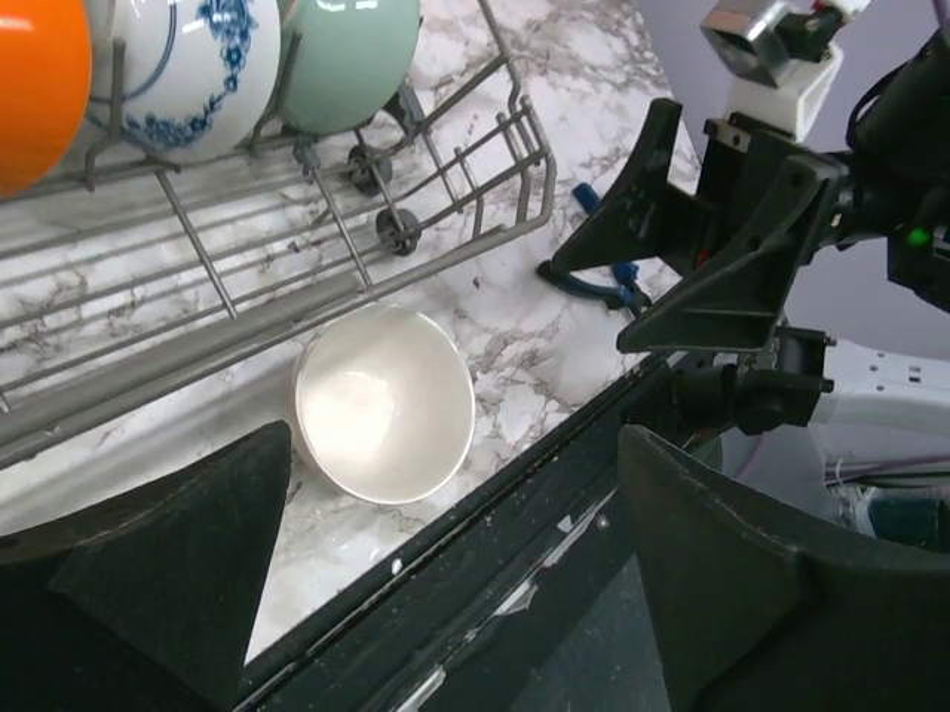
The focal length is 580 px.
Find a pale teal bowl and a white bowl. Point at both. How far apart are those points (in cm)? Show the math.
Pale teal bowl: at (358, 43), depth: about 29.7 cm
White bowl: at (383, 396), depth: about 39.4 cm
Gap across the image: about 18.7 cm
Depth gap = 39.4 - 29.7 = 9.7 cm
Distance = sqrt(gap across the image^2 + depth gap^2) = sqrt(18.7^2 + 9.7^2) = 21.1 cm
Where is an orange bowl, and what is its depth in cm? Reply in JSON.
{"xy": [45, 33], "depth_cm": 20.9}
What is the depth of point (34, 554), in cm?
6.9
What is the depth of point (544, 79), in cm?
58.6
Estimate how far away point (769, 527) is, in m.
0.08
